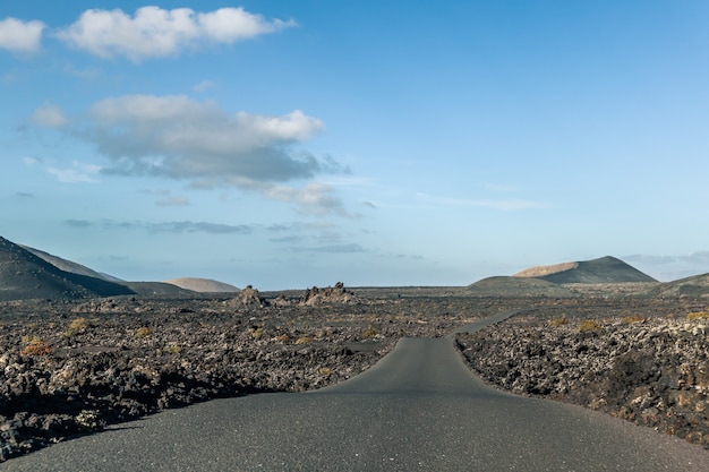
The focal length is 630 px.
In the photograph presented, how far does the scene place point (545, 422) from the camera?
15742 millimetres

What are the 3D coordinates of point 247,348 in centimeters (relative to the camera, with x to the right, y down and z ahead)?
(-749, 785, 4428)

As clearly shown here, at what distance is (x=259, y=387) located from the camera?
76.7 feet

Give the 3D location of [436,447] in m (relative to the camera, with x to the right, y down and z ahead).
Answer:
(1.62, 4.18, 12.48)

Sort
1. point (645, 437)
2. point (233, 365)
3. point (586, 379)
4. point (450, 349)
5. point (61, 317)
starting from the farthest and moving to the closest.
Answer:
point (61, 317), point (450, 349), point (233, 365), point (586, 379), point (645, 437)

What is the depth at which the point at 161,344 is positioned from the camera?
1825 inches

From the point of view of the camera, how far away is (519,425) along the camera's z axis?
1516cm

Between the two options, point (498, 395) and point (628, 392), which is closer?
point (628, 392)

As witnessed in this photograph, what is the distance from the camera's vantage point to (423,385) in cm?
2486

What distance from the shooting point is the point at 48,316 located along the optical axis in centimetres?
7981

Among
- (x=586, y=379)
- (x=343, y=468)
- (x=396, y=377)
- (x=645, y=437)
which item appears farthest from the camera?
(x=396, y=377)

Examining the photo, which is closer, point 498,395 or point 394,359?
point 498,395

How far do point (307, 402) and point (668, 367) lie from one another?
10.3m

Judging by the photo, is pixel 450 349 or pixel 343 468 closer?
pixel 343 468

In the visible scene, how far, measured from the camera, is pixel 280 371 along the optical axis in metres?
32.1

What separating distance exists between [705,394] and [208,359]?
26.7 m

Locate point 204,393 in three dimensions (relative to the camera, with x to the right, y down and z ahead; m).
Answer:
(-4.43, 4.65, 18.67)

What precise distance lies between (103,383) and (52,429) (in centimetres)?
517

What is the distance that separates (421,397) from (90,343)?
36009 mm

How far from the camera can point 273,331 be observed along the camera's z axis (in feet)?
189

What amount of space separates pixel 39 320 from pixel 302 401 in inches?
2561

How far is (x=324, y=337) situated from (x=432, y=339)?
29.8ft

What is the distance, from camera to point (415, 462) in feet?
37.1
